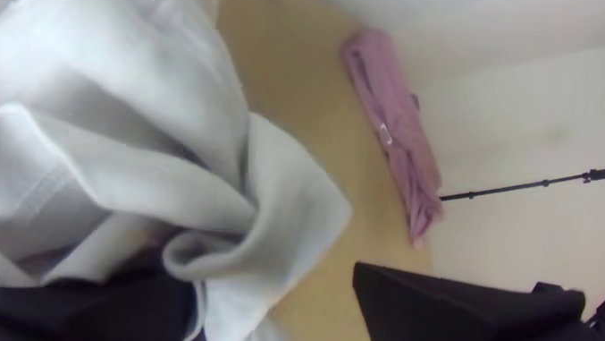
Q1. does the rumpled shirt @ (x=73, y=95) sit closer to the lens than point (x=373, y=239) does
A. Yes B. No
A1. A

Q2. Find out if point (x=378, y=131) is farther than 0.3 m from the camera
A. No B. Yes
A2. B

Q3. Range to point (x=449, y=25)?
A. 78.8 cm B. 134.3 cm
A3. A

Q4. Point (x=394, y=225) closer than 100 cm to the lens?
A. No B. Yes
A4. B

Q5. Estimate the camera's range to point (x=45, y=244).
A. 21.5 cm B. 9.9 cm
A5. B

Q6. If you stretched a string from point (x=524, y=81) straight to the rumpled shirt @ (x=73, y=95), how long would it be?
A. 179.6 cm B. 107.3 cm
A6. A

